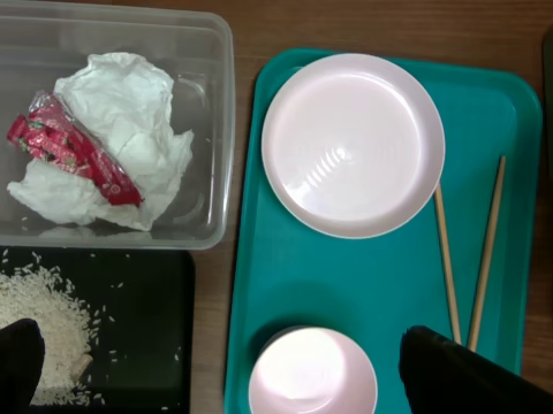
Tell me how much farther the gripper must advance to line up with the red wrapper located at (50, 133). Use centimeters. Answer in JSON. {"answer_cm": 27.0}
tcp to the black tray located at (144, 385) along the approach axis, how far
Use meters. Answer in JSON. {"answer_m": 0.192}
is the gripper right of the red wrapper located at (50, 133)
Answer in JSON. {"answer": true}
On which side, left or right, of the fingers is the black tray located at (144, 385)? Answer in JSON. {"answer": "left"}
